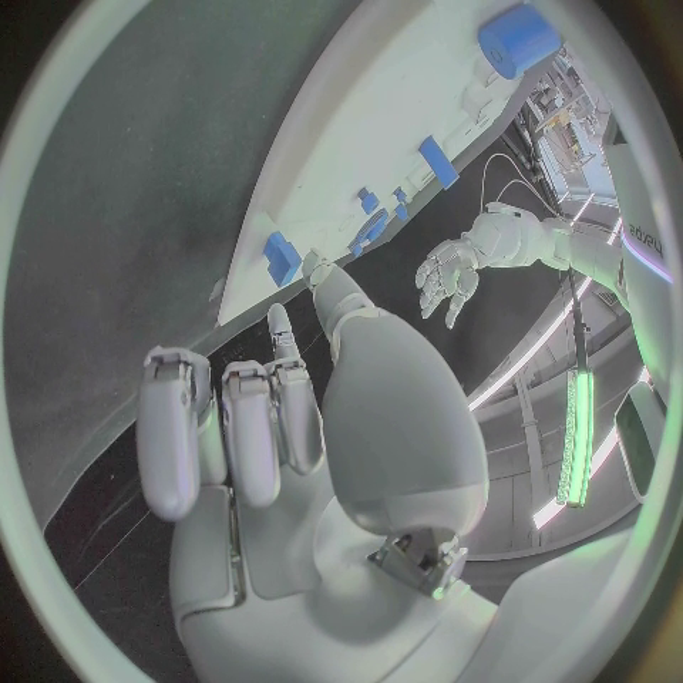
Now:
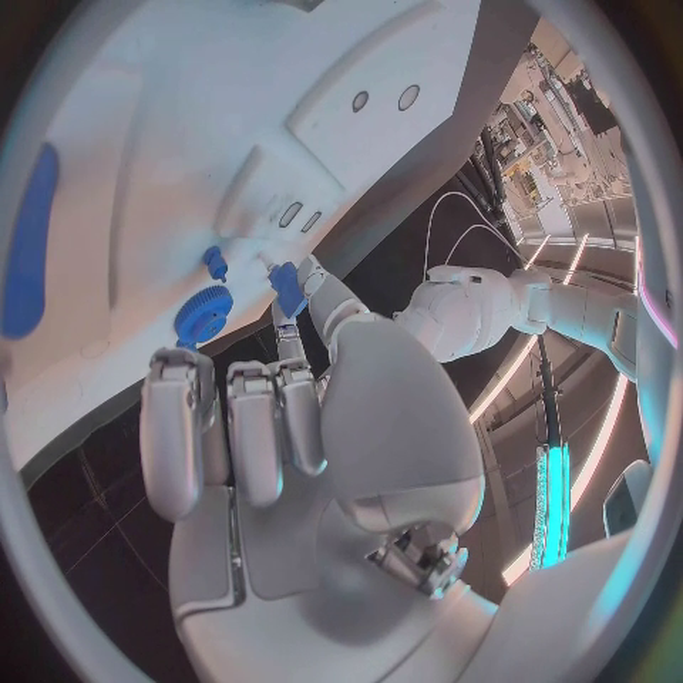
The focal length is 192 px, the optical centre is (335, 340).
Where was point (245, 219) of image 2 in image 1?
[414, 178]
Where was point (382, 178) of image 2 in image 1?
[457, 155]
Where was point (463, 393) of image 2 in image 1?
[506, 336]
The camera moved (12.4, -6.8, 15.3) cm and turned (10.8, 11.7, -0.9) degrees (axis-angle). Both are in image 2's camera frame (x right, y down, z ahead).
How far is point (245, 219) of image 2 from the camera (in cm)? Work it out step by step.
Match in image 1: (414, 178)
Lens distortion: too large to triangulate
Estimated depth: about 11.2 cm
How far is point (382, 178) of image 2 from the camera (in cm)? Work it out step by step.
Match in image 1: (457, 155)
Lens distortion: too large to triangulate
Estimated depth: about 20.7 cm
